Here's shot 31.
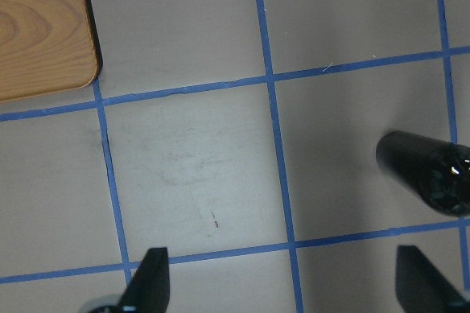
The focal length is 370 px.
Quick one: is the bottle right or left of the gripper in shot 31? right
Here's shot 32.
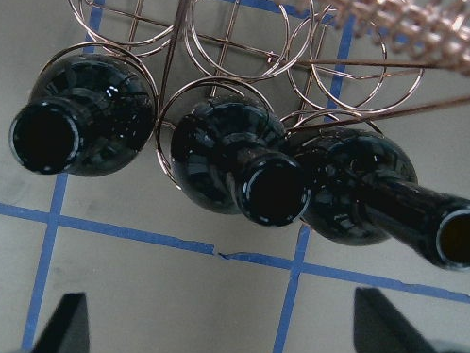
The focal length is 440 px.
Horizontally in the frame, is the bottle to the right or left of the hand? left
